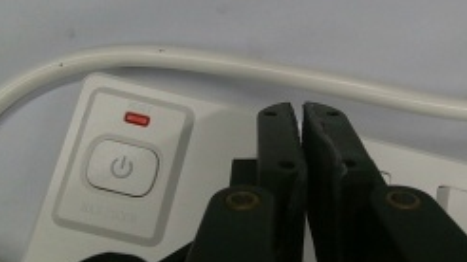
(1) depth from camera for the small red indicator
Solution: around 0.112 m
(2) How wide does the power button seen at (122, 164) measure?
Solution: around 0.018 m
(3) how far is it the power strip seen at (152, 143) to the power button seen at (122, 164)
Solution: around 0.010 m
